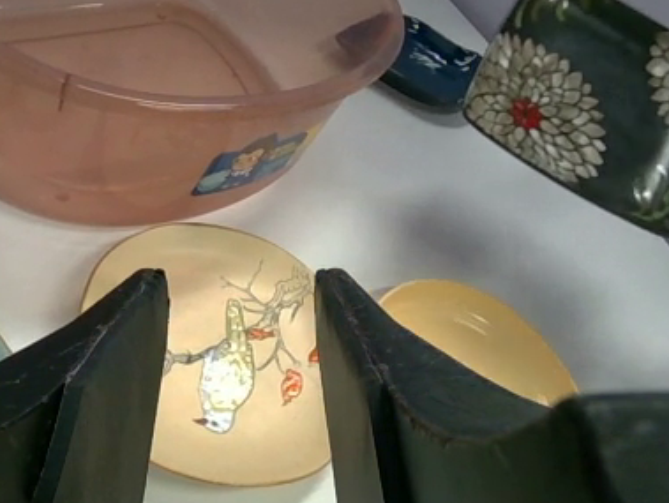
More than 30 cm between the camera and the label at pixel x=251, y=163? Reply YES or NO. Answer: YES
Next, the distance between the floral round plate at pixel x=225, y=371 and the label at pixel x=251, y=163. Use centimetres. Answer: approx 15.1 cm
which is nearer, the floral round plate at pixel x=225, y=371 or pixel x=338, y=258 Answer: Looks like the floral round plate at pixel x=225, y=371.
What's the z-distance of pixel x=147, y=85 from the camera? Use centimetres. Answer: I'd estimate 61.5 cm.
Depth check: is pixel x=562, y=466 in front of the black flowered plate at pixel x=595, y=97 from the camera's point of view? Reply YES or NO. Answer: YES
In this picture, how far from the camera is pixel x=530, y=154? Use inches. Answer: 22.0 in, roughly.
